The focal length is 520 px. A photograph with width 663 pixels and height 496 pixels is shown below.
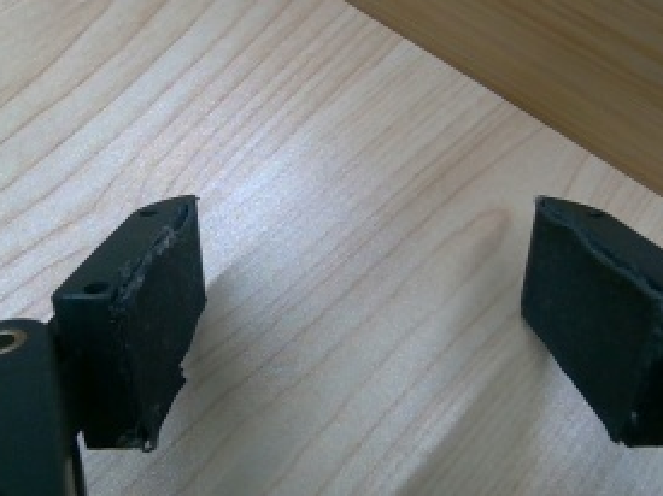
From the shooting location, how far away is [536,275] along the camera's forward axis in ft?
0.302

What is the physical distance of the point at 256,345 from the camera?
0.101 metres

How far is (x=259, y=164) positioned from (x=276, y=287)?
1.18 inches

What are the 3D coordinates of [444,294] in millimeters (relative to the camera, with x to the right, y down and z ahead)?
(23, 9, 106)

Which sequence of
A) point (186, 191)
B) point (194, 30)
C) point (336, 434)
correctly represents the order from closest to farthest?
point (336, 434) → point (186, 191) → point (194, 30)

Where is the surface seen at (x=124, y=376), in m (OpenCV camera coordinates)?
(-0.027, 0.017, 0.067)

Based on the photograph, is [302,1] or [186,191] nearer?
[186,191]

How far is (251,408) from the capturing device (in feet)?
0.314

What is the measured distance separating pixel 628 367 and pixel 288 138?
0.083 meters

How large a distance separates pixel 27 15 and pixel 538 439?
0.518 feet

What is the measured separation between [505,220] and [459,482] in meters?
0.054

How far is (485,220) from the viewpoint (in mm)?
113

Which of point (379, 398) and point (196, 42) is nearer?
point (379, 398)

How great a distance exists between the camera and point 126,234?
0.080m

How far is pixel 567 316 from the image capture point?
0.084 meters

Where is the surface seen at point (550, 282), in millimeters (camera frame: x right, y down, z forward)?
(37, 6, 88)

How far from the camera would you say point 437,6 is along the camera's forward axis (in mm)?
122

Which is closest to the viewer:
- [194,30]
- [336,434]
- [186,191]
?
[336,434]

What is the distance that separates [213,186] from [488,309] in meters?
0.064

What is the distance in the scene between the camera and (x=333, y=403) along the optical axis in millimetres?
96

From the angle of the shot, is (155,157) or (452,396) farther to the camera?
(155,157)

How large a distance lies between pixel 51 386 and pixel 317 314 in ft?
0.179

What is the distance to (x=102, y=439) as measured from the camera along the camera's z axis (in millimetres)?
71
